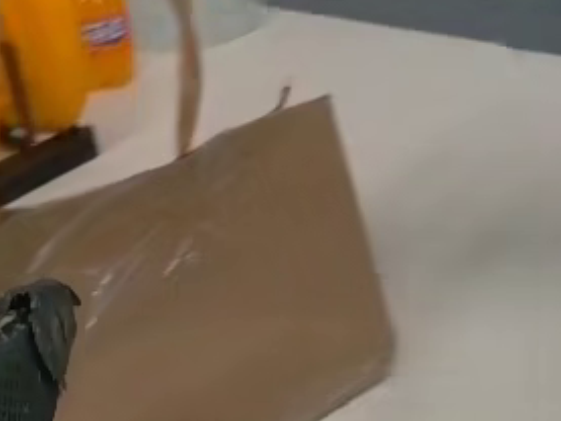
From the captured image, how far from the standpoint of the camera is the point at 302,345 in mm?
312

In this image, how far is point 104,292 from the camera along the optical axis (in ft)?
0.873

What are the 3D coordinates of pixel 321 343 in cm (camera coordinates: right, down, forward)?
(1.6, 5.3, 31.7)

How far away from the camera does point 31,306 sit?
3.59 inches

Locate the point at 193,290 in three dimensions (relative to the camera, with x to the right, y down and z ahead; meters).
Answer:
(-0.031, 0.029, 0.284)

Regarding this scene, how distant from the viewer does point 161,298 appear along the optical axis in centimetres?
27.7

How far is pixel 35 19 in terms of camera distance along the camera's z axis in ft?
1.591

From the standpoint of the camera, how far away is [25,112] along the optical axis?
529 mm

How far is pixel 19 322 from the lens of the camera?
8.6 cm

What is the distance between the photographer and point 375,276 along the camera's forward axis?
0.329 meters

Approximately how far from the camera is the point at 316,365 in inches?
12.49
